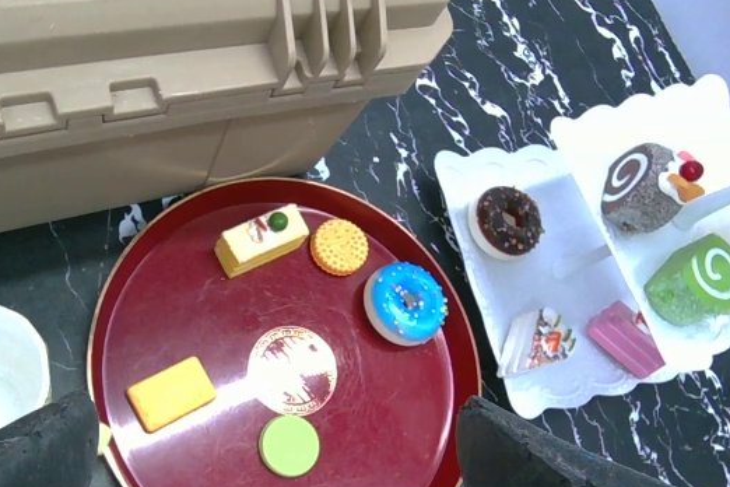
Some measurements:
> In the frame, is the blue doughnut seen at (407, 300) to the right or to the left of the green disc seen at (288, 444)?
Right
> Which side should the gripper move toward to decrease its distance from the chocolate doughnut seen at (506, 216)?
Right
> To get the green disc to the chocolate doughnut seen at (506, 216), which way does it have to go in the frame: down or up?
Up
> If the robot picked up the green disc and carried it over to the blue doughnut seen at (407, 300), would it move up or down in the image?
Up
